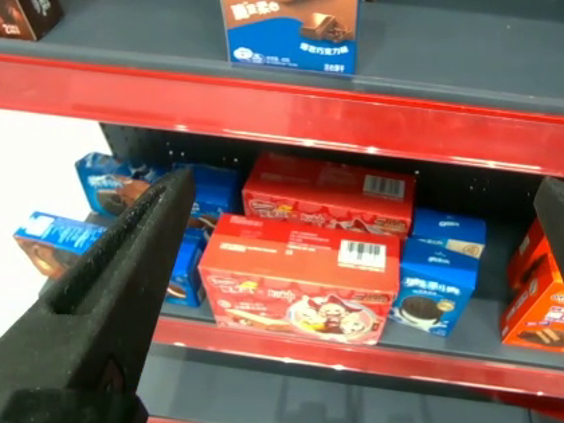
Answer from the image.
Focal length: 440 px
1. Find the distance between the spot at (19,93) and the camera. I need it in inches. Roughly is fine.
It's about 14 in away.
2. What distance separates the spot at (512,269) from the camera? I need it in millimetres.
635 mm or so.
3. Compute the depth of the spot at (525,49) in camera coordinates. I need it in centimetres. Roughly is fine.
Somewhere near 32 cm.
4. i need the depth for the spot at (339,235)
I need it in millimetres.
I'd say 544 mm.
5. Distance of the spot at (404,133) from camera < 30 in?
Yes
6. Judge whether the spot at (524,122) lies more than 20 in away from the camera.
No
